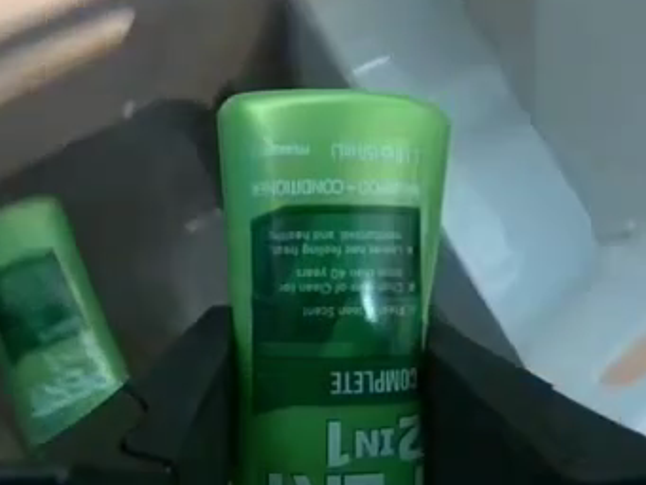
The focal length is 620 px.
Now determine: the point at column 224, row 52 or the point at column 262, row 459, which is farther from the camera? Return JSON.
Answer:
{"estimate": "point at column 224, row 52"}
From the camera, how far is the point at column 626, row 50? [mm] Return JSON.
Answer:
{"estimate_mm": 259}
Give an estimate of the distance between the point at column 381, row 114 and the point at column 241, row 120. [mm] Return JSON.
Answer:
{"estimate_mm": 19}
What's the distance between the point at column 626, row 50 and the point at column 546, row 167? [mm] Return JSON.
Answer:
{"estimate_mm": 69}
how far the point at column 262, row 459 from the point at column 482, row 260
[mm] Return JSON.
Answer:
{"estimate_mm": 223}
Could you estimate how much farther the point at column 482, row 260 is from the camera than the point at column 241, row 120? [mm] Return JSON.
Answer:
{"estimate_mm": 206}
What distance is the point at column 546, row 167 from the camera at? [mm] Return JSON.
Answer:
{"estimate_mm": 313}
